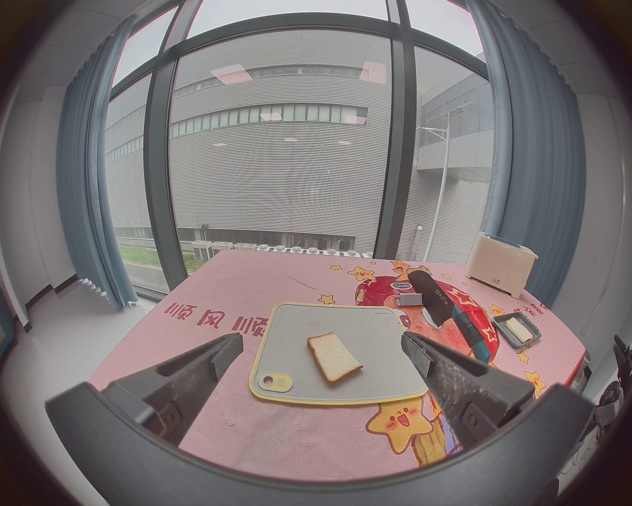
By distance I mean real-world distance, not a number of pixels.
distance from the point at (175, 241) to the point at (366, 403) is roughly 138.1 centimeters
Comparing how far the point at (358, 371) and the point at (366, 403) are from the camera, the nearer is the point at (366, 403).
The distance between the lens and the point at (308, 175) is 83.0 centimeters.
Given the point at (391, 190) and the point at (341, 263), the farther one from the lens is the point at (391, 190).
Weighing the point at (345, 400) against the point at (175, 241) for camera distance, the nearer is the point at (345, 400).
